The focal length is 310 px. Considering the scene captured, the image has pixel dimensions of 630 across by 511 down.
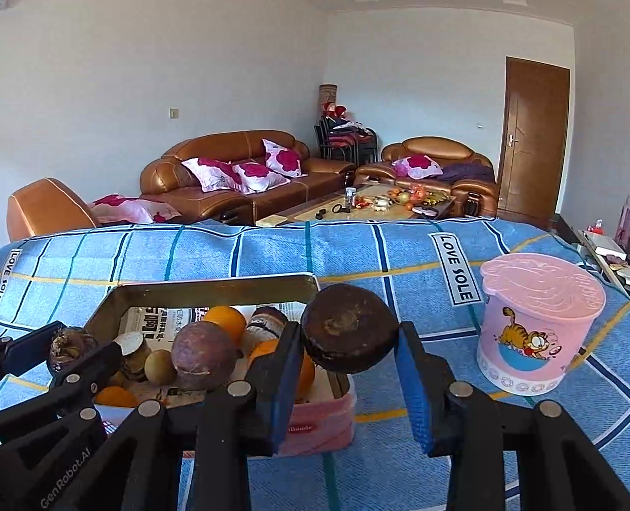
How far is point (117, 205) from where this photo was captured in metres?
1.28

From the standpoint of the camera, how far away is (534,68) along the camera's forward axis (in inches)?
104.32

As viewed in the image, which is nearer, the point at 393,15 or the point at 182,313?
the point at 182,313

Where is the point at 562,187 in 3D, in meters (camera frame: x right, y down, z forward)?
(3.229, -0.904, 3.017)

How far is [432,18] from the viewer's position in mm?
3040

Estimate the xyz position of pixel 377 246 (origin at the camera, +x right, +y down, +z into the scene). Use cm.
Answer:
(6.7, -0.9, 32.5)

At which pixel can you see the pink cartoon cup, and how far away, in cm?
(539, 325), 15.4 cm

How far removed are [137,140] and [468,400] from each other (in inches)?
108.80

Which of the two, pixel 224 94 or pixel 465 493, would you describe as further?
pixel 224 94

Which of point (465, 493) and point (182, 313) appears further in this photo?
point (182, 313)

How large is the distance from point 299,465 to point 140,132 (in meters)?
2.73

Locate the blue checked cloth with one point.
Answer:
(593, 406)

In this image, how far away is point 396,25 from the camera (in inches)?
130.42

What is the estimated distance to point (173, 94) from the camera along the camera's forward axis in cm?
228.6

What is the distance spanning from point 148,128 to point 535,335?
2810 millimetres

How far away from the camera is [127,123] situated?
6.590 feet

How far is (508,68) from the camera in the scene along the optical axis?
9.329 feet

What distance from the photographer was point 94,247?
12.89 inches

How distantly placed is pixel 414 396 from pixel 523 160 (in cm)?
429.6

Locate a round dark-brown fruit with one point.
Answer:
[351, 328]
